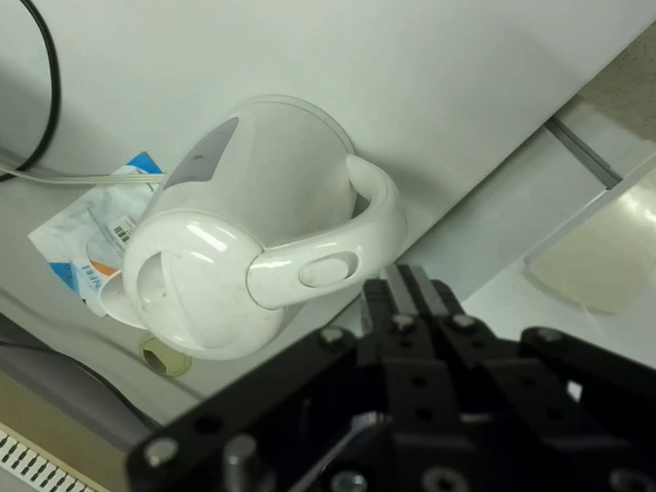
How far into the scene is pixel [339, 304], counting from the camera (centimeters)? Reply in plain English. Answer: Estimated at 56.2 cm.
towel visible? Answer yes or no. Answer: No
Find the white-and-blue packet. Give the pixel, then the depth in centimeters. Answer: [87, 236], 58.7 cm
